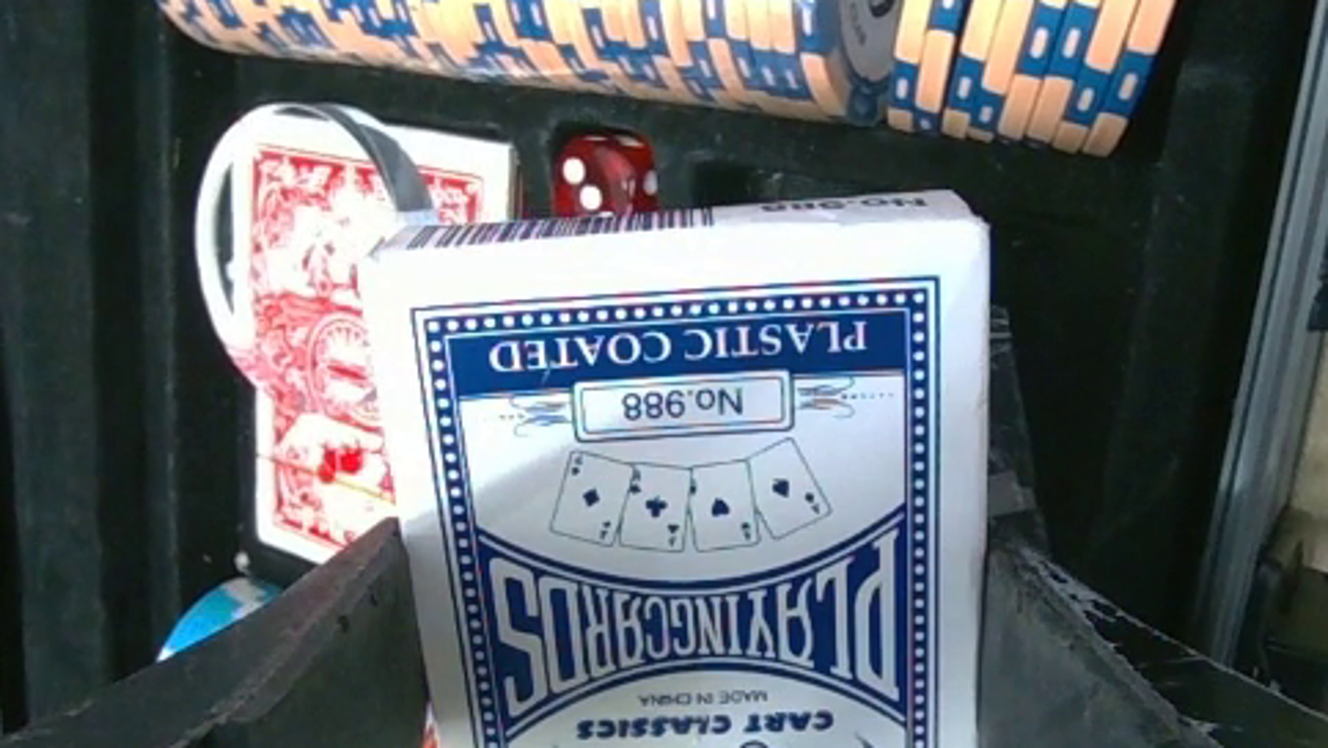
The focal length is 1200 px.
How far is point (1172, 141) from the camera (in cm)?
13.0
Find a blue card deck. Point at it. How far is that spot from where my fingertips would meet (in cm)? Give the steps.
Where the fingertips would meet: pixel (710, 572), depth ≈ 14.8 cm
Blue card deck: pixel (680, 565), depth ≈ 10.5 cm
Ahead = object depth - fingertip depth = 10.5 - 14.8 = -4.3 cm
Right of the fingertips ≈ -0.2 cm
Down from the fingertips ≈ -0.8 cm
Straight-line distance = √(ahead² + right² + down²) = √((-4.3)² + (-0.2)² + (-0.8)²) = 4.4 cm
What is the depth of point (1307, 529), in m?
0.165
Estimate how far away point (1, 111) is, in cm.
22.1
